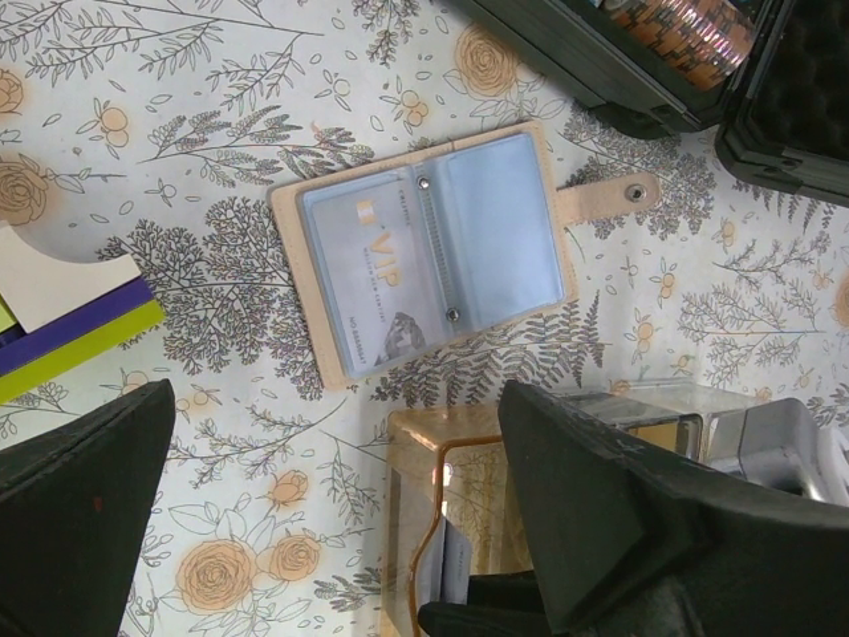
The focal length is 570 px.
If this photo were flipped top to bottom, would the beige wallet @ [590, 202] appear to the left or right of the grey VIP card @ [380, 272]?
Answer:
Right.
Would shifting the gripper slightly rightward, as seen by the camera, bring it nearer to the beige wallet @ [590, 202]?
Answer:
Yes.
